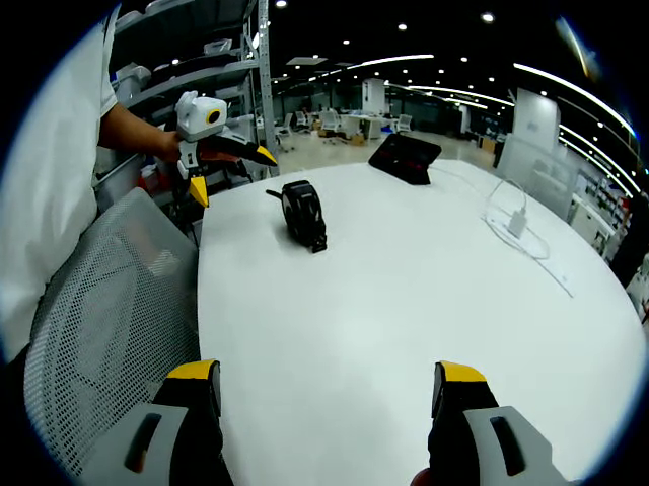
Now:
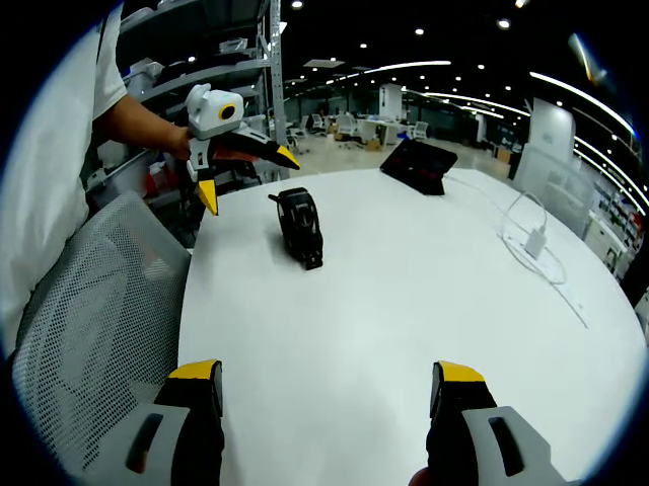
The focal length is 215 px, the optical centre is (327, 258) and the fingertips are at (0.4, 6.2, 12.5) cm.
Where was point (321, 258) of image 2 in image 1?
[325, 242]
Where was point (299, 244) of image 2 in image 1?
[305, 230]
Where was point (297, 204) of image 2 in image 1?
[302, 194]
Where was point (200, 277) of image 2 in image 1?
[209, 269]
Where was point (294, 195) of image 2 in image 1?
[298, 187]
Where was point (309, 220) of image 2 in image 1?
[314, 208]
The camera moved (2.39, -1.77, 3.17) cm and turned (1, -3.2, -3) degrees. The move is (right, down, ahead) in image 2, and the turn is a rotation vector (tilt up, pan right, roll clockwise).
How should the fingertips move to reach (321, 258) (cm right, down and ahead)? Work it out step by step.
Same point in image 1: (325, 242)
Lens distortion: small
With the camera's turn undone = (325, 242) rotated by (-1, 3.2, 3) degrees = (338, 246)
Disparity in x = 338 - 321 = 17 px
Pixels from centre = 338 - 327 = 11 px
Depth = (focal length * move right - pixels from centre * move ahead) / disparity = (215 * 2.39 - 11 * 3.17) / 17 = (513.85 - 34.87) / 17 = 478.98 / 17 = 28.2 cm
Right of the camera = (x - centre x) * depth / focal length = (321 - 327) * 28.2 / 215 = -0.8 cm
Down from the camera = (y - centre y) * depth / focal length = (258 - 258) * 28.2 / 215 = 0.0 cm
From the fingertips = (right, down, depth) - fingertips = (-0.8, 0.0, 28.2) - (0.4, 6.2, 12.5) = (-1.2, -6.2, 15.7) cm
Between the fingers? no
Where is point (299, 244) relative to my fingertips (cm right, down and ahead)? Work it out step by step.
Same point in image 1: (305, 230)
Lens distortion: small
With the camera's turn undone = (305, 230) rotated by (-1, 3.2, 3) degrees = (318, 233)
Disparity in x = 318 - 299 = 19 px
Pixels from centre = 318 - 327 = -9 px
Depth = (focal length * move right - pixels from centre * move ahead) / disparity = (215 * 2.39 - (-9) * 3.17) / 19 = (513.85 - (-28.53)) / 19 = 542.38 / 19 = 28.5 cm
Right of the camera = (x - centre x) * depth / focal length = (299 - 327) * 28.5 / 215 = -3.7 cm
Down from the camera = (y - centre y) * depth / focal length = (244 - 258) * 28.5 / 215 = -1.9 cm
From the fingertips = (right, down, depth) - fingertips = (-3.7, -1.9, 28.5) - (0.4, 6.2, 12.5) = (-4.1, -8.1, 16.0) cm
Between the fingers? no
